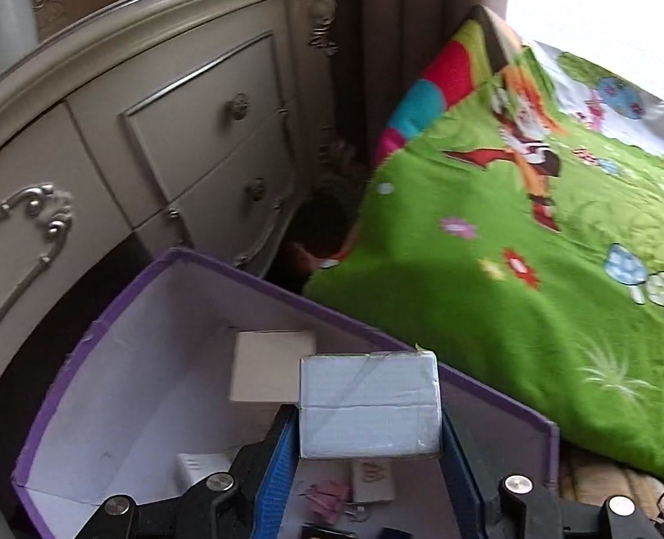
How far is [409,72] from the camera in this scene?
0.45m

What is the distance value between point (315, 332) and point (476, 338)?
0.10m

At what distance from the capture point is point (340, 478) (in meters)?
0.24

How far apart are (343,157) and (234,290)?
37.4cm

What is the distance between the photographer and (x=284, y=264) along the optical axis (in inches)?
21.27

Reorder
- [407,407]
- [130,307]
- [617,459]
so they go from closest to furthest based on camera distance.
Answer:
[407,407] → [617,459] → [130,307]

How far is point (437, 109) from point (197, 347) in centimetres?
31.1

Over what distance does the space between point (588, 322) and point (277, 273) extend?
423mm

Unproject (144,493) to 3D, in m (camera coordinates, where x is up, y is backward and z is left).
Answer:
(-0.192, -0.250, 0.177)

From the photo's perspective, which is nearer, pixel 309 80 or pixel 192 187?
pixel 192 187

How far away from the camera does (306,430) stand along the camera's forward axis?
0.10 m

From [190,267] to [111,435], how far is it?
0.554ft

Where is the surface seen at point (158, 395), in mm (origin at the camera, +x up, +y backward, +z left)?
(-112, -299, 166)

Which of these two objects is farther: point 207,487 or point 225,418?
point 225,418

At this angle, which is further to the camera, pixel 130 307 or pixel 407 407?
pixel 130 307

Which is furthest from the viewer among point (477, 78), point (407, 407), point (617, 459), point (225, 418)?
point (477, 78)

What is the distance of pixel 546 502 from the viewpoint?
57 millimetres

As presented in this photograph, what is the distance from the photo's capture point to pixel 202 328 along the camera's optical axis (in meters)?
0.33

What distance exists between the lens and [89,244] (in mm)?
277

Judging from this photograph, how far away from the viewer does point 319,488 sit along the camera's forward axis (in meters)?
0.24

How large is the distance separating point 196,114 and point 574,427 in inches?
15.26

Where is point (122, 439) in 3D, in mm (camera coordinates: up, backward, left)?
(-147, -266, 198)

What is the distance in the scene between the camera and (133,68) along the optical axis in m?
0.23
